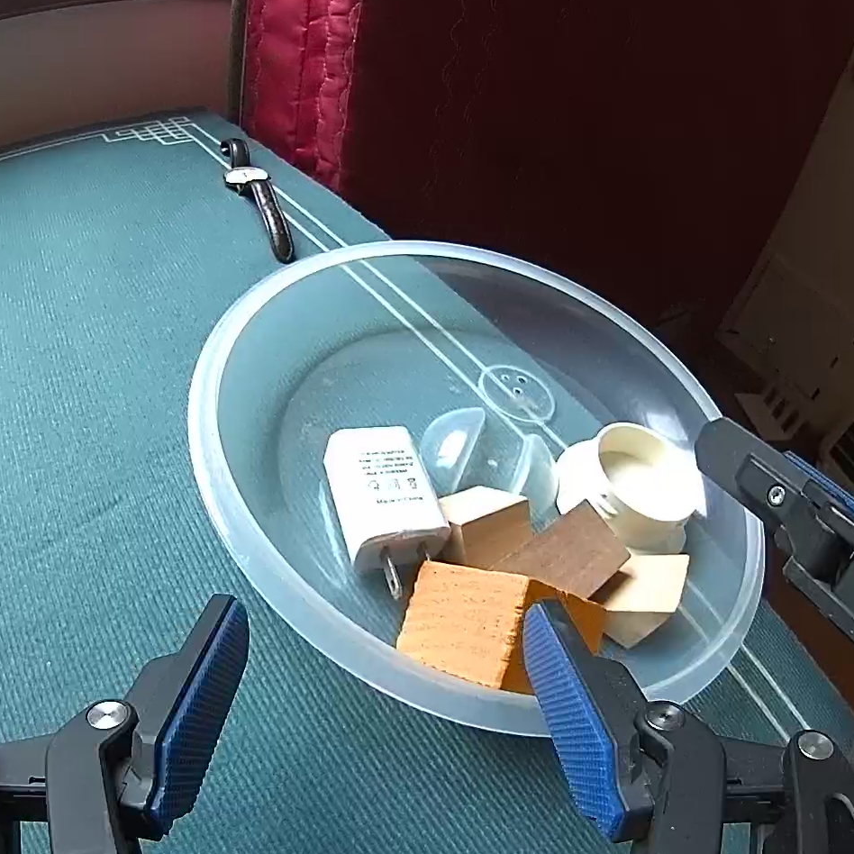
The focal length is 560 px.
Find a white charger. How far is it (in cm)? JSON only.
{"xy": [393, 522], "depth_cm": 16.6}
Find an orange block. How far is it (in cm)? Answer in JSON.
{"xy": [463, 615], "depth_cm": 13.9}
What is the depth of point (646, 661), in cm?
17.2
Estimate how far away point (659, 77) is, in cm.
44.5
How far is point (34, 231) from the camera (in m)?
0.267
